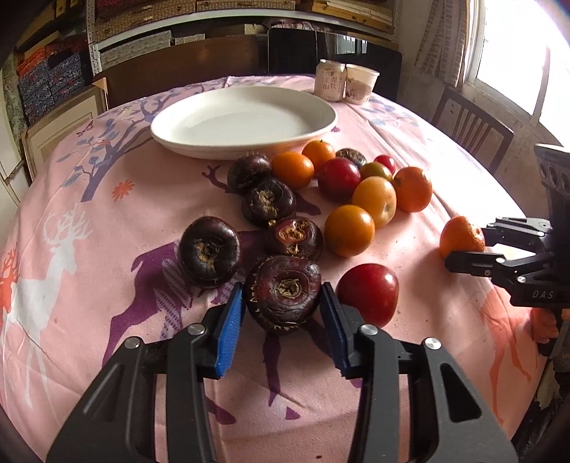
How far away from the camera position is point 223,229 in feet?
0.445

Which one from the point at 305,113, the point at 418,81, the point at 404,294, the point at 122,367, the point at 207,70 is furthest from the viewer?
the point at 418,81

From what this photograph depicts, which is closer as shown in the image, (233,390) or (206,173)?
(233,390)

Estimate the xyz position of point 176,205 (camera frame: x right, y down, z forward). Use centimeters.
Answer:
(-9.7, -2.7, 18.6)

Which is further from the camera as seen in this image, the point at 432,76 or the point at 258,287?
the point at 432,76

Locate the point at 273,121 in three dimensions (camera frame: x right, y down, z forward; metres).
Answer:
(-0.012, -0.168, 0.294)

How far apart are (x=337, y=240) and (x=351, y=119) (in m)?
0.294

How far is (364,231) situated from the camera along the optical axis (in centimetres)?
14.1

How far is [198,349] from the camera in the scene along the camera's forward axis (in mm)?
69

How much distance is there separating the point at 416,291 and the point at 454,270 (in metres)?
0.041

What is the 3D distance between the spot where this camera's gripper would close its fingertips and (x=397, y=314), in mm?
84

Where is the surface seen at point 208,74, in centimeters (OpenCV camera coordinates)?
(-37.8, -83.2, 86.6)

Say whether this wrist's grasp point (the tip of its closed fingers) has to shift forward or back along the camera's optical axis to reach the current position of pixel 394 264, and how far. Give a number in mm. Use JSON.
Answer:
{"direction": "forward", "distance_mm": 28}

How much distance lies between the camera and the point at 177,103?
0.283 metres

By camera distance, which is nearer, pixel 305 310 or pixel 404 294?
pixel 305 310

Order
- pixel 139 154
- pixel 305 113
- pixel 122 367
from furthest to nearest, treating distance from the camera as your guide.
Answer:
pixel 305 113 > pixel 139 154 > pixel 122 367

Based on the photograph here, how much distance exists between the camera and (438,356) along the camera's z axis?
5.4cm

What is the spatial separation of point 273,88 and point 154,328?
1.324 ft

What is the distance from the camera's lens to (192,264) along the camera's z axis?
12.5 cm

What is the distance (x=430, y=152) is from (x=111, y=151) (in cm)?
52.4

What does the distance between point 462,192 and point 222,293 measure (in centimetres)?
32.7

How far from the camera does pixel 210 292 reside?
13.8 centimetres

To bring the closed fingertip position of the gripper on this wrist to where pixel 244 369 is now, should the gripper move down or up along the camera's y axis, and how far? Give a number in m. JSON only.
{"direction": "down", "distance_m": 0.043}

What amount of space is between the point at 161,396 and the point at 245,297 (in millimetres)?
84

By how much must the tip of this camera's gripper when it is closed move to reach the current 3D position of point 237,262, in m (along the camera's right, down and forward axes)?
(-0.027, -0.018, 0.003)

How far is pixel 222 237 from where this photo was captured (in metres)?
0.134

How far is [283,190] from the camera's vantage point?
0.568 feet
